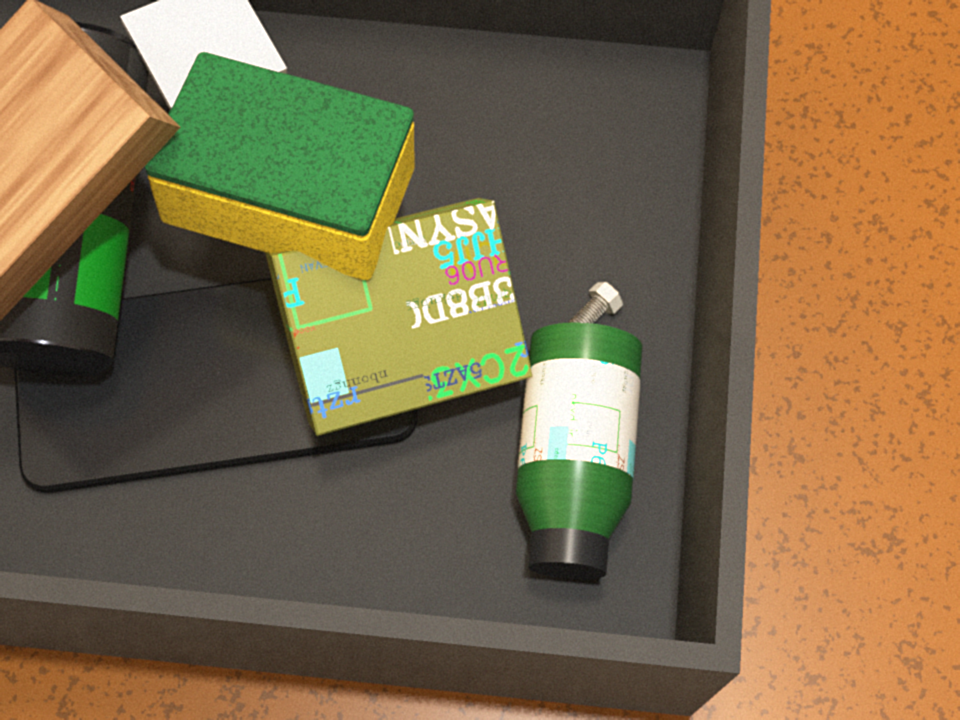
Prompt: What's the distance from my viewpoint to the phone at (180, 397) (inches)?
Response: 24.7

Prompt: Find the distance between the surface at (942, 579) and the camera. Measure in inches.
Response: 24.2

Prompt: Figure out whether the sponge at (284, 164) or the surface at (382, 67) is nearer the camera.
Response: sponge at (284, 164)

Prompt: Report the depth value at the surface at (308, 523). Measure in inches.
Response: 24.4

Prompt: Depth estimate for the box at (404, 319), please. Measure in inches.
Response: 23.2

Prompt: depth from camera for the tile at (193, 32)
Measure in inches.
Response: 24.5

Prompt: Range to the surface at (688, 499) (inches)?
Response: 23.8

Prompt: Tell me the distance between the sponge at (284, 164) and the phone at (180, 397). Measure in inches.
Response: 4.8

